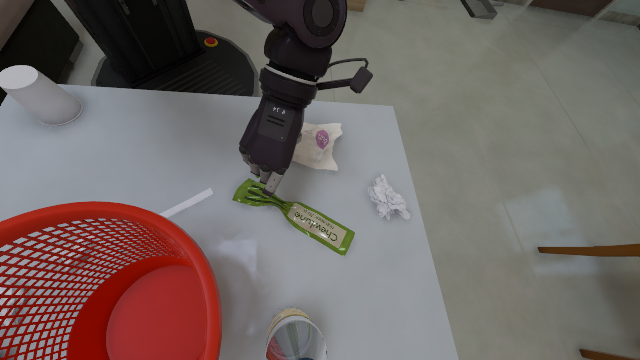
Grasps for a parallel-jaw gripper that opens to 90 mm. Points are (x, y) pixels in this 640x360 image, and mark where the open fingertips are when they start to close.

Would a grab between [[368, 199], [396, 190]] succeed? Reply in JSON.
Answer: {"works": true}

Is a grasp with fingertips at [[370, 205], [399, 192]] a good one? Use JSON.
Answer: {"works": true}

